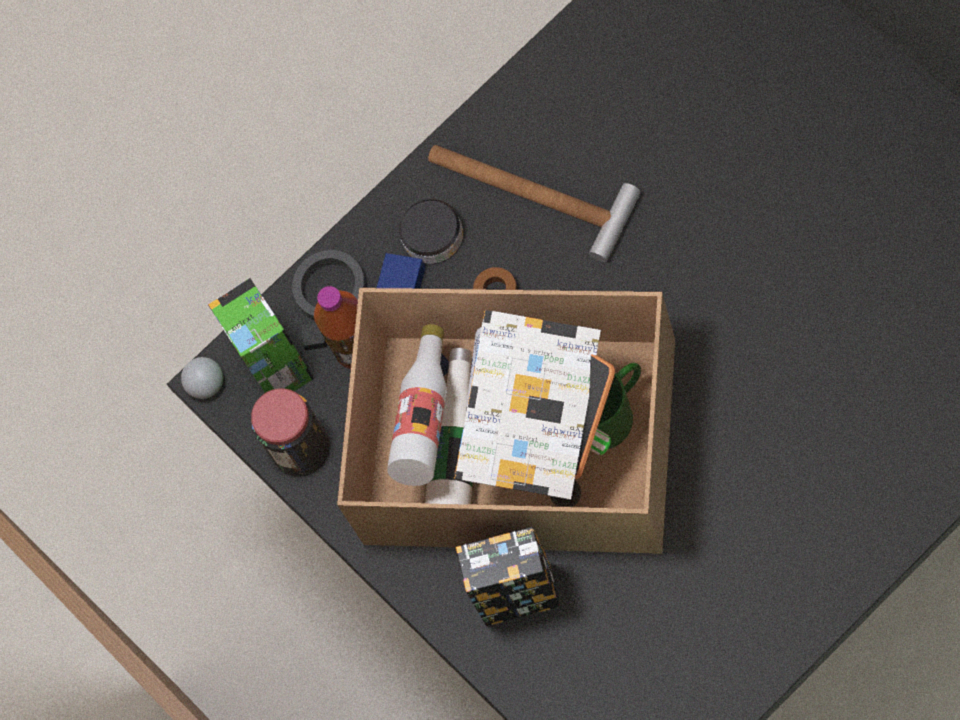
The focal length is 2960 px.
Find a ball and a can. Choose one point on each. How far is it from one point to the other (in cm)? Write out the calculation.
Ball: pixel (202, 378), depth ≈ 401.5 cm
Can: pixel (431, 231), depth ≈ 405.9 cm
Offset across the image ≈ 36.9 cm
Depth offset = 405.9 - 401.5 = 4.4 cm
Distance = sqrt(offset across the image^2 + depth offset^2) = sqrt(36.9^2 + 4.4^2) = 37.2 cm
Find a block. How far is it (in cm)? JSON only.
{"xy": [312, 337], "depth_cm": 405.0}
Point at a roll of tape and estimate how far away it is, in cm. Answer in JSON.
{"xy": [317, 264], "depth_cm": 409.2}
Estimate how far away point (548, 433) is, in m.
3.805
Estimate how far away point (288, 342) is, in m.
3.914
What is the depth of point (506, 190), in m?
4.087
